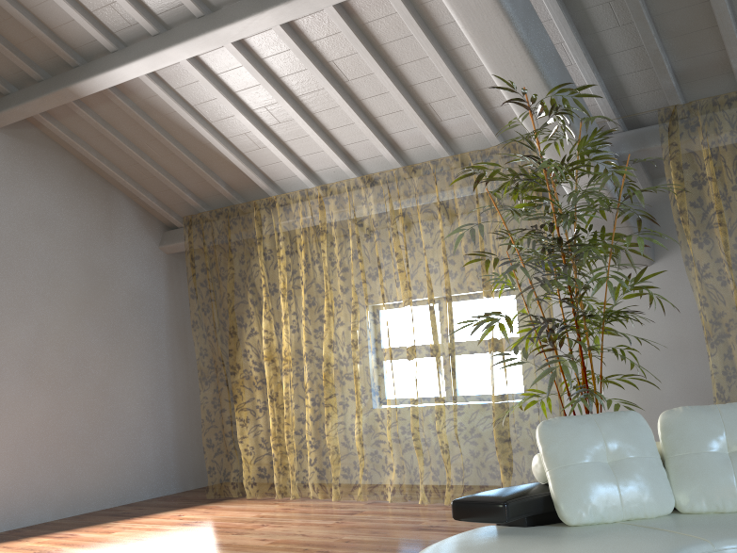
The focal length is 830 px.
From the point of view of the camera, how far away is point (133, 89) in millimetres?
6486

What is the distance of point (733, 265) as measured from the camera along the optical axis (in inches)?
441

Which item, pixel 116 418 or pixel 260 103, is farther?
pixel 116 418

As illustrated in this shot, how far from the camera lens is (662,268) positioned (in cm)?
618

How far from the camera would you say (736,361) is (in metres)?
10.0

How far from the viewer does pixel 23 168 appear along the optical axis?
7.03 metres

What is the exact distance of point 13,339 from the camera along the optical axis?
6.75 meters

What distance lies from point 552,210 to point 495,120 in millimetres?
1734

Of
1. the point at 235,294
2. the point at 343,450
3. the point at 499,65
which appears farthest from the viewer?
the point at 235,294

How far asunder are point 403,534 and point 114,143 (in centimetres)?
416

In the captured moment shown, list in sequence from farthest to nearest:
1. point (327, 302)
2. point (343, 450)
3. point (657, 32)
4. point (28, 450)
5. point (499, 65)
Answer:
point (327, 302) → point (343, 450) → point (28, 450) → point (657, 32) → point (499, 65)

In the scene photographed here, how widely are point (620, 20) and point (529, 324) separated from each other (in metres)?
2.01

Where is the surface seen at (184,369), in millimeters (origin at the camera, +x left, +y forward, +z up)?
(1814, 8221, -918)

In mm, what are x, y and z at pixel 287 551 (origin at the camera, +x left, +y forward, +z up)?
(478, 4903, -1626)

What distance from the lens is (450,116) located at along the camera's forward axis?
6.06 meters

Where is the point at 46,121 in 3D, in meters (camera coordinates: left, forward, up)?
(2.65, 6.97, 1.27)

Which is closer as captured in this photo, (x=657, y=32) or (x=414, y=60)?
(x=657, y=32)

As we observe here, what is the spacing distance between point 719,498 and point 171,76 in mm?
4789

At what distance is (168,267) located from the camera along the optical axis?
27.0 ft

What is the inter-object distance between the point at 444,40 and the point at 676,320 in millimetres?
2654

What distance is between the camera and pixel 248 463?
82.5 ft

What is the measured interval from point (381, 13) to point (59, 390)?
13.5 feet

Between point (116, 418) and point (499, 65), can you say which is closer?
point (499, 65)
